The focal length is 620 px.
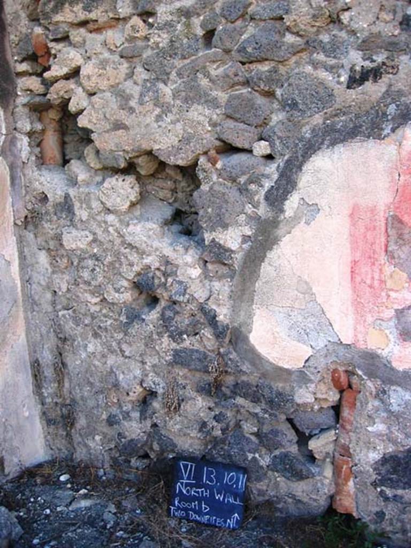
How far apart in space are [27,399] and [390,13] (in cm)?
232

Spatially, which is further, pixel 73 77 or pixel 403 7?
pixel 73 77

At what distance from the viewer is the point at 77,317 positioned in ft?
9.57

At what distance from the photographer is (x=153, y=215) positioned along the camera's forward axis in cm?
267

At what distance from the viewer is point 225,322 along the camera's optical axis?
258cm

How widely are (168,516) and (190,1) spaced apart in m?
2.15

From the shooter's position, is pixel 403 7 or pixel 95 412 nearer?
pixel 403 7

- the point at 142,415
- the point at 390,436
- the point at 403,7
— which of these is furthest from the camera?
the point at 142,415

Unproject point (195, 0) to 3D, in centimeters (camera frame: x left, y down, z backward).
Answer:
(4, -102, -232)

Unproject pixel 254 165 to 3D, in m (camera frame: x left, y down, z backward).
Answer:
(-0.19, -0.41, -2.37)

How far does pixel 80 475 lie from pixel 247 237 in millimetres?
1502

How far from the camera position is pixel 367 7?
81.0 inches

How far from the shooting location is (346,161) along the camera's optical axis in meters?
2.20

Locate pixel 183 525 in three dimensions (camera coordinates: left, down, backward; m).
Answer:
(0.09, 1.10, -2.73)

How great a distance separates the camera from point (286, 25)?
2.18 m

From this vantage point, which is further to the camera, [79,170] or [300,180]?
[79,170]

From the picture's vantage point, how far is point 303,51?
219 cm

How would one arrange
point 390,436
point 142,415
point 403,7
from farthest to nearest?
point 142,415 > point 390,436 > point 403,7

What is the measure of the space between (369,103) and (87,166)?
126cm

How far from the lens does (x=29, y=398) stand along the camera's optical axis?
3.07 meters

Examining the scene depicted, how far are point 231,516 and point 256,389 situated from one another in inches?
22.9

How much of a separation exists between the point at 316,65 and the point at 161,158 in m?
0.71

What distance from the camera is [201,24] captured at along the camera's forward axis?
7.66 feet
